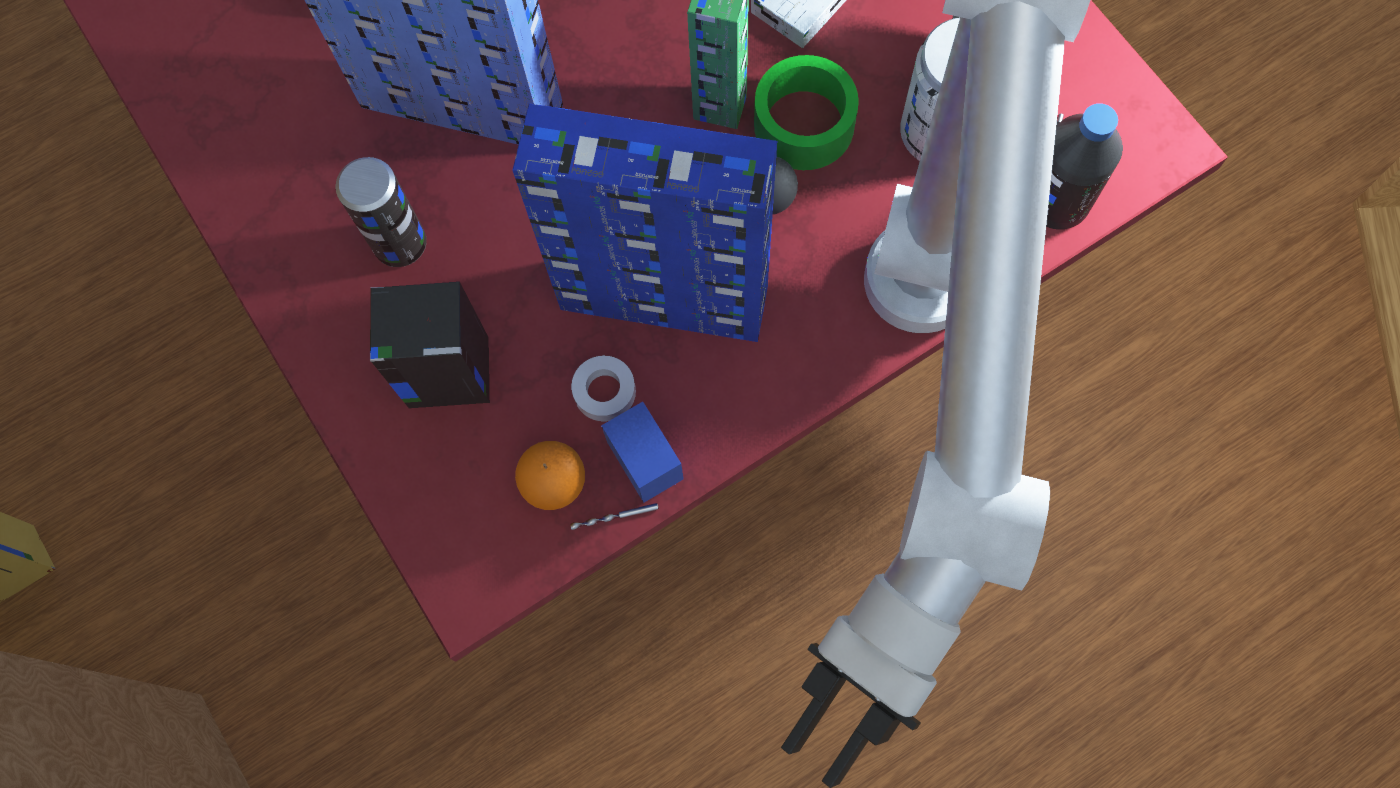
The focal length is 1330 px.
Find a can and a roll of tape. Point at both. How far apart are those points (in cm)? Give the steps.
Can: at (381, 211), depth: about 117.6 cm
Roll of tape: at (595, 371), depth: about 123.7 cm
Offset in the image plane: about 23.2 cm
Depth offset = 123.7 - 117.6 = 6.1 cm
Distance = sqrt(offset in the image plane^2 + depth offset^2) = sqrt(23.2^2 + 6.1^2) = 24.0 cm
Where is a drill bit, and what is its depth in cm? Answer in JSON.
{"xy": [619, 515], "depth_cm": 120.7}
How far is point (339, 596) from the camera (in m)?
2.143
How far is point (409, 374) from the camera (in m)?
1.156
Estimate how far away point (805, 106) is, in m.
1.334
